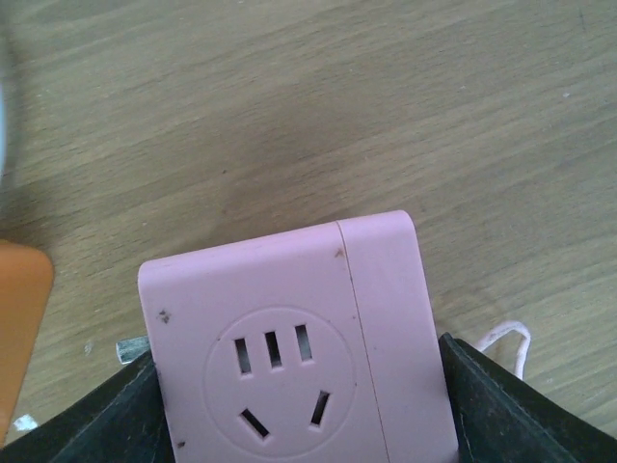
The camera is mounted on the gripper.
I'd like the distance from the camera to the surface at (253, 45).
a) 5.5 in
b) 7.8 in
a
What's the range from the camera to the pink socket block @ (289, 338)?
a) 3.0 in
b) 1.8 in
a
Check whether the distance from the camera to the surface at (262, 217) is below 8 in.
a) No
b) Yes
b
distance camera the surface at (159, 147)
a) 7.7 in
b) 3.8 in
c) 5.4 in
c
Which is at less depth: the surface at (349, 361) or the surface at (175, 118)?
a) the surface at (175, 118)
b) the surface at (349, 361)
b
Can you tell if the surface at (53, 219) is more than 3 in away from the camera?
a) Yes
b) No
a
